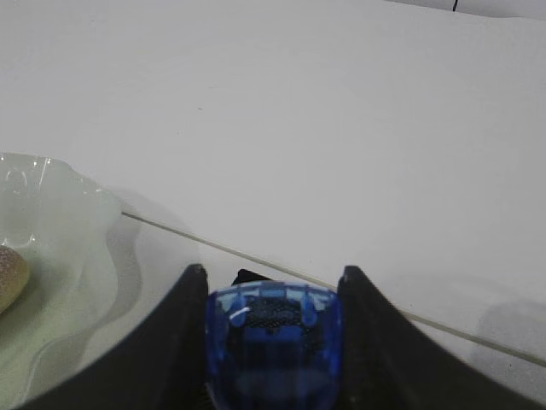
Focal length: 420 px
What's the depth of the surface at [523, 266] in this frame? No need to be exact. 31 cm
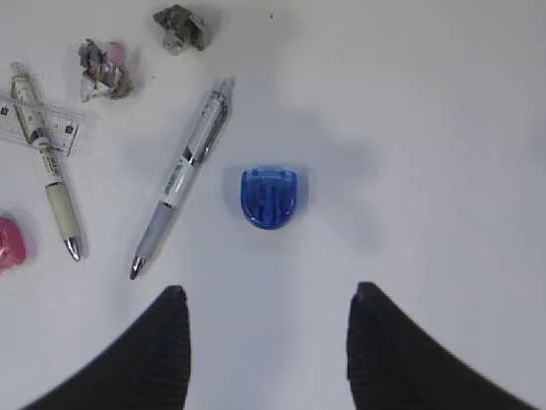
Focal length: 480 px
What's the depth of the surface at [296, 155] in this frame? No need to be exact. 33 cm
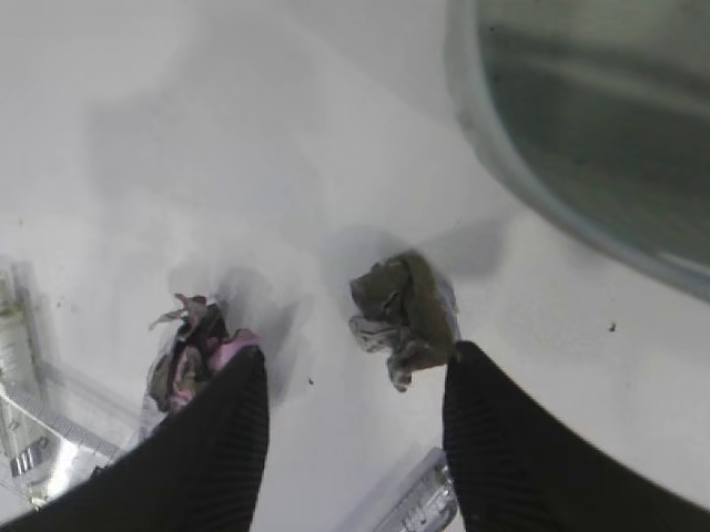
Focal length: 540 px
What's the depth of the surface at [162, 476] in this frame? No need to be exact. 7 cm
